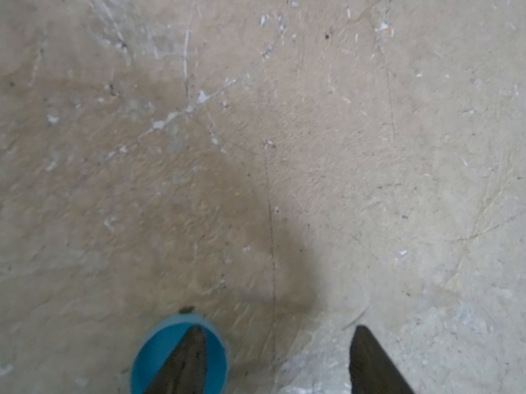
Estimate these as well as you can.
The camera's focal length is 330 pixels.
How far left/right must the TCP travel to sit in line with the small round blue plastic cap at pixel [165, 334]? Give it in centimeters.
3.4 cm left
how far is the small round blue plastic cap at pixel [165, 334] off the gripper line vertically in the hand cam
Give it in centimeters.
0.3 cm up
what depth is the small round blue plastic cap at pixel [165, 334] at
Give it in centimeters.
9.5 cm
